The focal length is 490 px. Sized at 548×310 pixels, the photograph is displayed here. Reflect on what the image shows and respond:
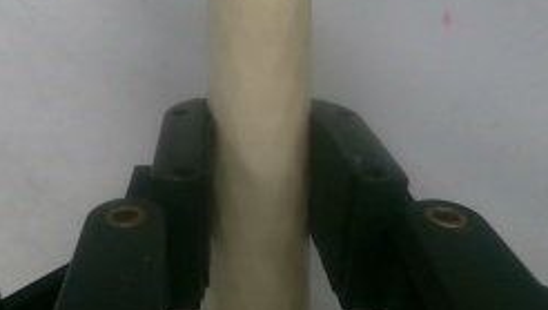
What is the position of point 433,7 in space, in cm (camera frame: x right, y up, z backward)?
(5.4, 5.0, -17.0)

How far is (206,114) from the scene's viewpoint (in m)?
0.096

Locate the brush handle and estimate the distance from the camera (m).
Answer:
(259,83), 0.090 m

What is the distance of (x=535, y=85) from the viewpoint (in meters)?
0.165

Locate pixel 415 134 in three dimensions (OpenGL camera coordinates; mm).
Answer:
(42, 6, -153)

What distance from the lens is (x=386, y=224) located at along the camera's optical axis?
78 mm

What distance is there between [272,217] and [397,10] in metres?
0.105

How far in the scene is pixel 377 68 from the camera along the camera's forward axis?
6.24 inches

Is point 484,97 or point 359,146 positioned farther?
point 484,97

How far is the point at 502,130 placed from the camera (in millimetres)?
158

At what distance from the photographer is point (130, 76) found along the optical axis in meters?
0.145

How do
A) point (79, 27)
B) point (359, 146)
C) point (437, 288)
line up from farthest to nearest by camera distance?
point (79, 27) → point (359, 146) → point (437, 288)

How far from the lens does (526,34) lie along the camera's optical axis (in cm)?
17.1

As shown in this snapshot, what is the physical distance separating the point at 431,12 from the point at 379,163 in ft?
0.350

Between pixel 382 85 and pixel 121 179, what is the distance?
85 millimetres

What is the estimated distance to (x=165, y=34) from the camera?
151 mm

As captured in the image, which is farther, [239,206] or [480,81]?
[480,81]

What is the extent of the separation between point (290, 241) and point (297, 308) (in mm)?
13
